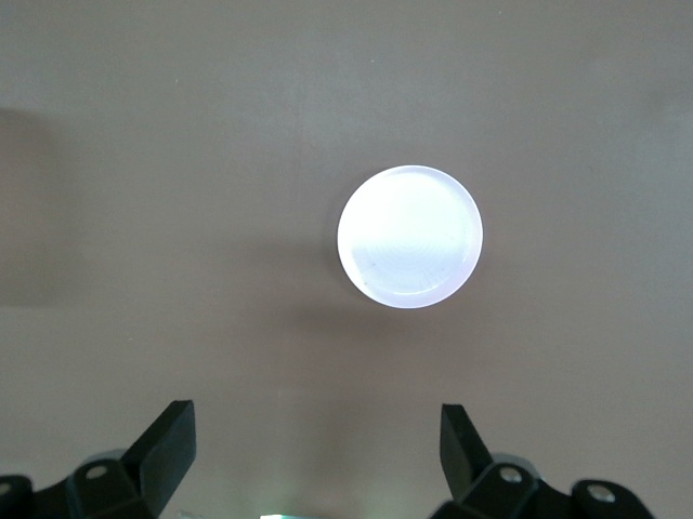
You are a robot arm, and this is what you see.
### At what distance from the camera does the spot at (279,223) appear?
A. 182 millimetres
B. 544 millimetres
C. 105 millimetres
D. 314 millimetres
B

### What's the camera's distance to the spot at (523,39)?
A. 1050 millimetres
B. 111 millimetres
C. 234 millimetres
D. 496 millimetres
D

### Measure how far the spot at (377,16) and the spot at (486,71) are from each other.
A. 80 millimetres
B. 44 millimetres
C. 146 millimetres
C

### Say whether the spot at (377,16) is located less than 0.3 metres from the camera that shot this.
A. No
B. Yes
A

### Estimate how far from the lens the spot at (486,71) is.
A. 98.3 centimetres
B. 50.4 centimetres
B

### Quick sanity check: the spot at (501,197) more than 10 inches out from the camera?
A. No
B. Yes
B

